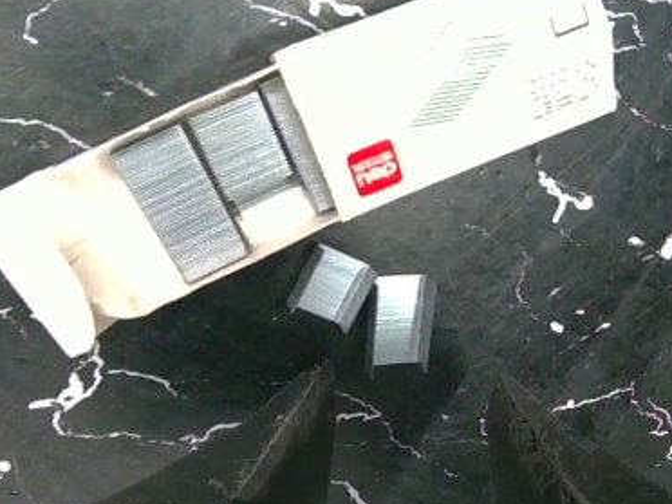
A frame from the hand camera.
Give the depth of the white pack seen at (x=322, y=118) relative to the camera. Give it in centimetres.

~11.4cm

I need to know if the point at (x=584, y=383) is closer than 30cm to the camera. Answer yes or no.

Yes

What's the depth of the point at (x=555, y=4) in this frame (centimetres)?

~11.5cm

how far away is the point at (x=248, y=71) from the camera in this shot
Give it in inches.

~5.0in

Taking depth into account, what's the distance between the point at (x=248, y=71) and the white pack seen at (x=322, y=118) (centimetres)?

~2.1cm

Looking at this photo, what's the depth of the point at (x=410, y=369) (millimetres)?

~155mm

